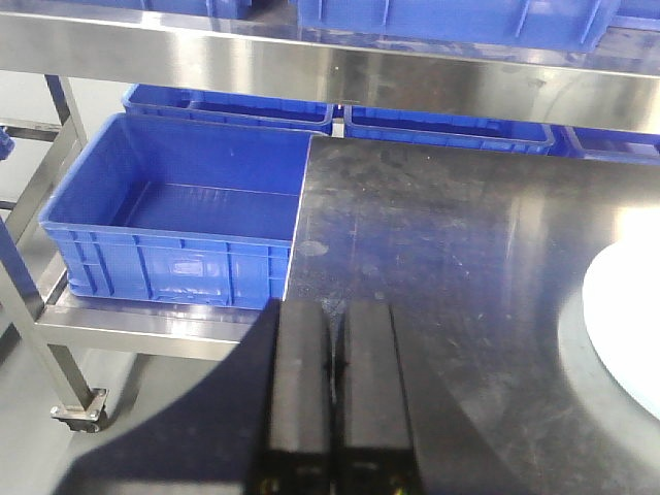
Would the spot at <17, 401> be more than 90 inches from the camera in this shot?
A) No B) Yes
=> A
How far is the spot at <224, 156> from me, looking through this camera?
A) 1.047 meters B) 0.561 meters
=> A
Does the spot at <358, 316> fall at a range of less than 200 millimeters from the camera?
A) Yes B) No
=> A
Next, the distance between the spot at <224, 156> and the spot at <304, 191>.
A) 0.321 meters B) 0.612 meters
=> B
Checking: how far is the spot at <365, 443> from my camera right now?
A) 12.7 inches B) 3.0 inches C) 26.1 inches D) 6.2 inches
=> B
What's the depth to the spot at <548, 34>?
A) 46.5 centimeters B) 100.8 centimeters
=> A
